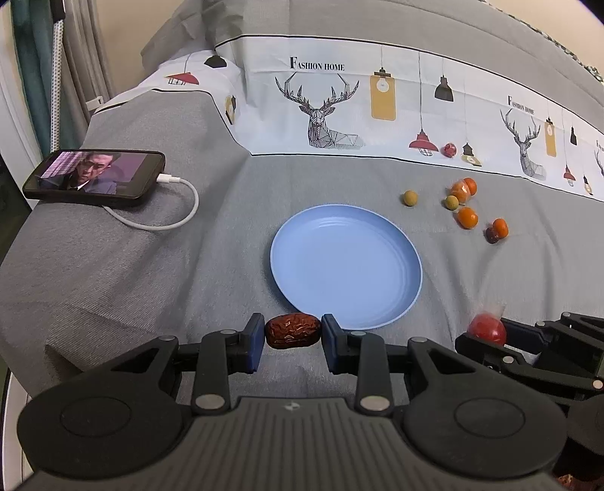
what is distance of point (x=429, y=87) to the camera
=> 54.4 centimeters.
What is the distance between the camera and point (x=238, y=52)?
=> 51.1 centimeters.
distance from point (x=429, y=87) to point (x=238, y=52)?
=> 46.2 centimeters.
What is the Euclidean distance between point (x=333, y=149) and point (x=281, y=470)?
=> 58.4 centimeters.
Is point (x=392, y=280) less than 80 centimeters away from where the picture was taken? (yes/no)
=> Yes.
For this image, determine the depth of point (x=333, y=149).
=> 55.9 centimeters.
Between point (x=359, y=261) and point (x=288, y=23), what's closest to the camera?
=> Point (x=359, y=261).
